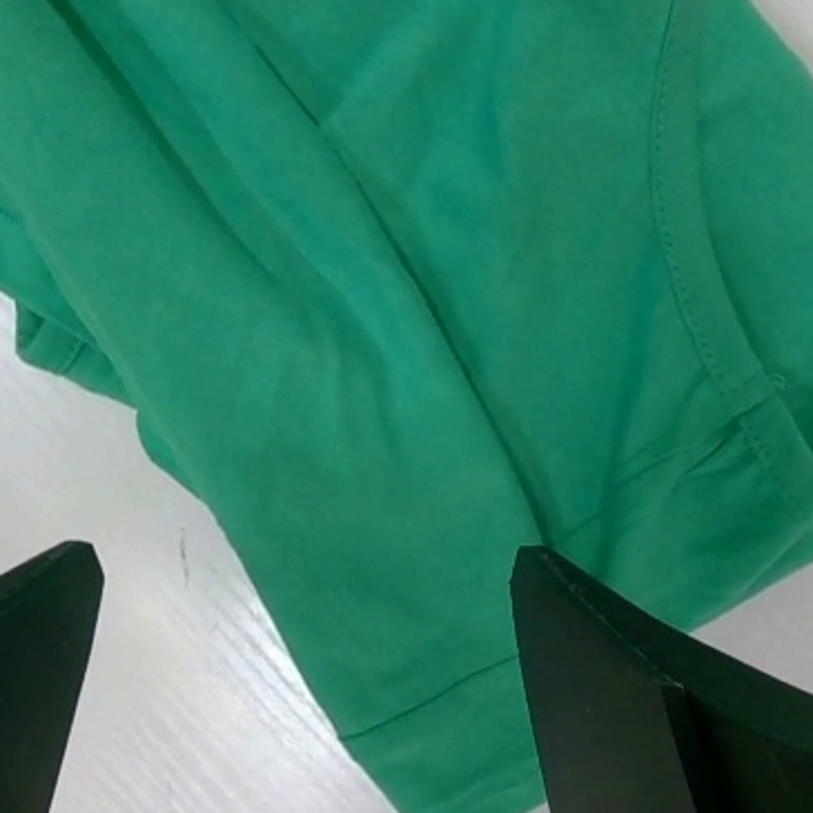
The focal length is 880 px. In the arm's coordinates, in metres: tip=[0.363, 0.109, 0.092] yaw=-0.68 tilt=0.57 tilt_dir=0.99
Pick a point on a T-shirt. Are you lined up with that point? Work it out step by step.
T-shirt: pixel (462, 237)
Where the gripper would land: (324, 479)
Error right in the picture ≈ 0.030 m
Error up in the picture ≈ 0.051 m
Picture right, in the arm's axes = (cos(yaw), sin(yaw)) = (cos(-0.68), sin(-0.68)) = (0.778, -0.629)
Picture up, in the arm's axes = (-sin(yaw), cos(yaw)) = (0.629, 0.778)
Move = error right · picture right + error up · picture up = 0.030 · (0.778, -0.629) + 0.051 · (0.629, 0.778) = (0.055, 0.021) m
Goal = tip + move = (0.363, 0.109) + (0.055, 0.021) = (0.418, 0.130) m
Length of the move = √(0.055² + 0.021²) = 0.059 m
Lined up (within 0.02 m)? 0.059 ≥ 0.02, so no
